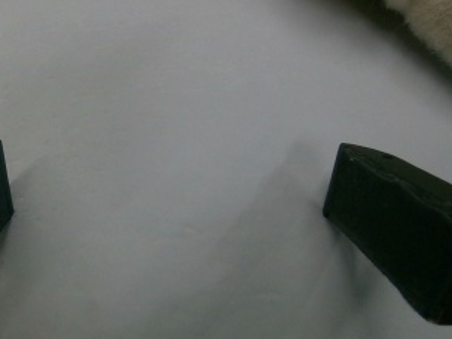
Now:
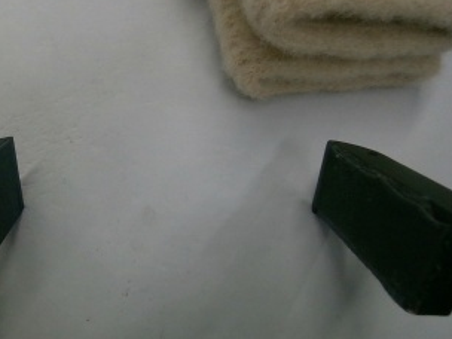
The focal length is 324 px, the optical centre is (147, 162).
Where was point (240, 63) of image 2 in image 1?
moved
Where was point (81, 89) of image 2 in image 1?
[33, 151]
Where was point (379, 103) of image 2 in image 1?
hidden
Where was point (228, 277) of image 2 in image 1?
out of view
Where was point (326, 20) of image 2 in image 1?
moved
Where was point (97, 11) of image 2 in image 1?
[61, 56]
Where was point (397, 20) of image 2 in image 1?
moved
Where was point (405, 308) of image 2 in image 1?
on the gripper
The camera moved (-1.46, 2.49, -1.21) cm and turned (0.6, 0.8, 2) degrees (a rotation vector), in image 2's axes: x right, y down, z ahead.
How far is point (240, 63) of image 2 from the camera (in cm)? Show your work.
In image 1: it moved, so can't triangulate
Depth by eye ~ 10.4 cm
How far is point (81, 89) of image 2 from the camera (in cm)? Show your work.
In image 1: (33, 151)
Lens distortion: small
With the camera's turn undone = (33, 151) rotated by (-0.6, -0.8, -2) degrees = (28, 158)
Disparity in y = 158 - 89 = 69 px
Pixels from centre = 158 - 162 = -4 px
Depth = (focal length * move down - pixels from centre * move ahead) / disparity = (324 * 2.49 - (-4) * (-1.21)) / 69 = (806.76 - 4.84) / 69 = 801.92 / 69 = 11.6 cm
